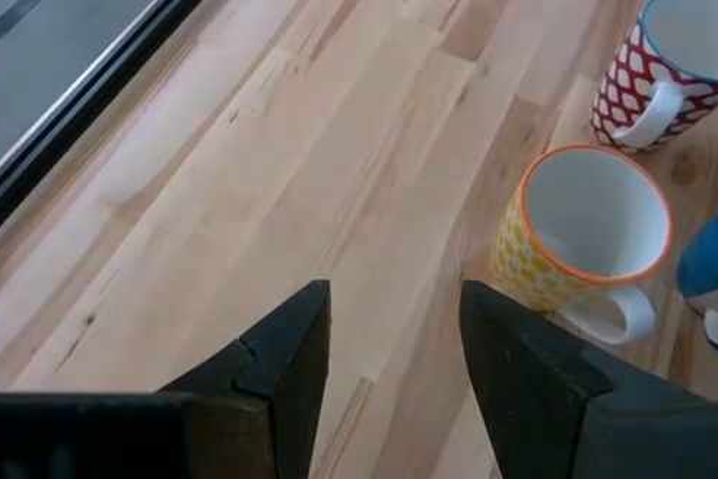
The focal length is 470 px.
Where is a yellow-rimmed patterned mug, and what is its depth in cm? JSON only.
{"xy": [584, 231], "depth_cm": 32.9}
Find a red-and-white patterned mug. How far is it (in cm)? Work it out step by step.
Pixel: (695, 50)
Edge pixels: (635, 24), (706, 113)
Size in the image = √((706 − 635)² + (113 − 24)²) = 114 px
Physical size ≈ 7.9 cm
Distance from the camera = focal length × physical size ÷ size in the image = 470 × 7.9 ÷ 114 = 32.6 cm
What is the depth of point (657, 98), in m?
0.31
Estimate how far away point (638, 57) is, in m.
0.32
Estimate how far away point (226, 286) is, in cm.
35.1
